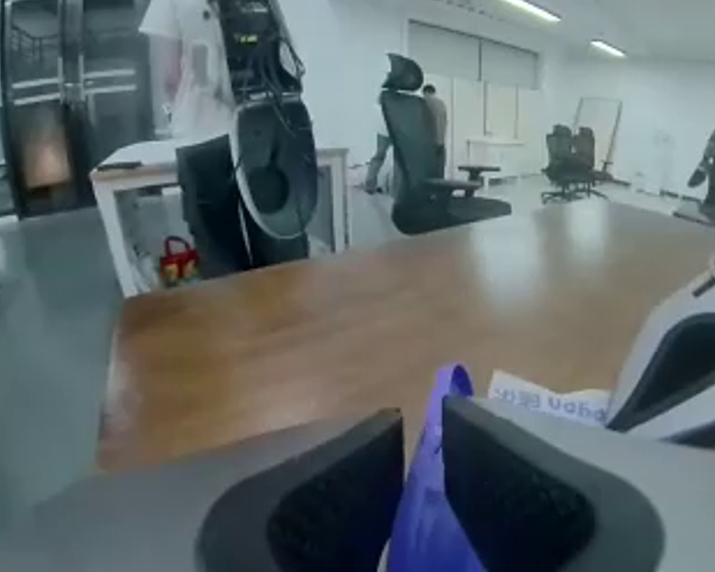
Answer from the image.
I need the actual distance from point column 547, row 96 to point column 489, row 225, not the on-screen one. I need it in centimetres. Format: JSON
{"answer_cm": 693}
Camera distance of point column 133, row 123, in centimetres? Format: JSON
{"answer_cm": 338}
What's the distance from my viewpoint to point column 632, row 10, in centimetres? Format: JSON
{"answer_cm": 276}
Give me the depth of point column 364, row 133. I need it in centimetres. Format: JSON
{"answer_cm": 443}
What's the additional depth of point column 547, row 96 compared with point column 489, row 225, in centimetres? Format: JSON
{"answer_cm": 489}
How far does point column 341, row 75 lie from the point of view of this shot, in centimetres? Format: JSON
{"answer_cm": 395}
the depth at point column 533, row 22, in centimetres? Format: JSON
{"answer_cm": 423}
